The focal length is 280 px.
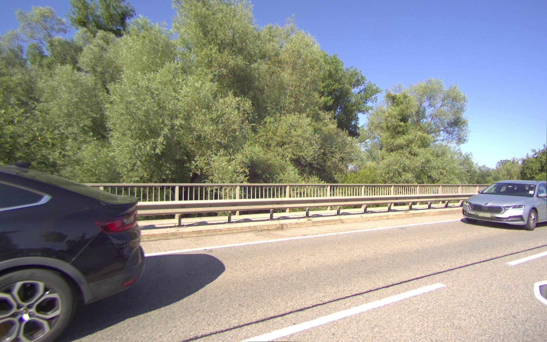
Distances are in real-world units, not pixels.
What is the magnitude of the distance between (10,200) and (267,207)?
19.3ft

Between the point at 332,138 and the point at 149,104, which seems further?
the point at 332,138

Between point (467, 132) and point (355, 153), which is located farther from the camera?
point (467, 132)

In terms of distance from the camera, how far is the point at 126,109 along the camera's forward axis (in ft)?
33.1

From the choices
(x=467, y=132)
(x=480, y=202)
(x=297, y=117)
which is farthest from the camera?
(x=467, y=132)

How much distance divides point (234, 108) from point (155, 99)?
3.51 metres

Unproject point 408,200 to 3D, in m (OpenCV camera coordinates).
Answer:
(5.27, 1.05, 11.16)

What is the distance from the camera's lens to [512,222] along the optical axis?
8.54m

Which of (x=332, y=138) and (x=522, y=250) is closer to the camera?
(x=522, y=250)

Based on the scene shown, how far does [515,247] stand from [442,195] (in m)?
6.58

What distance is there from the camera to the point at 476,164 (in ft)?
105

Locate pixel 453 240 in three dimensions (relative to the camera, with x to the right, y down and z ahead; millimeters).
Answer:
(4304, 1578, 6782)

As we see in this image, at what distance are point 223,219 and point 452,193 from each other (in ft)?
35.0

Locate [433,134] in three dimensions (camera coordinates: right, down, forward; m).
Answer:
(18.80, -4.39, 33.43)

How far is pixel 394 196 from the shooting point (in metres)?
10.7

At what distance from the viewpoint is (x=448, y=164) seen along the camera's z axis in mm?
26660

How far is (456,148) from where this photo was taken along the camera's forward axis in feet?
107

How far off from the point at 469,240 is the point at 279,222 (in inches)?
187

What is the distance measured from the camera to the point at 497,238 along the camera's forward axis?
7143 mm

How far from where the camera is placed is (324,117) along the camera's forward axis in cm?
2808

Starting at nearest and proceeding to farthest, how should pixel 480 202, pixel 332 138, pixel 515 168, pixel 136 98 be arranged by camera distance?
pixel 480 202 < pixel 136 98 < pixel 332 138 < pixel 515 168

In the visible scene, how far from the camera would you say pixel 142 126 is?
1030 centimetres

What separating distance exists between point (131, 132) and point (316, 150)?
43.3ft
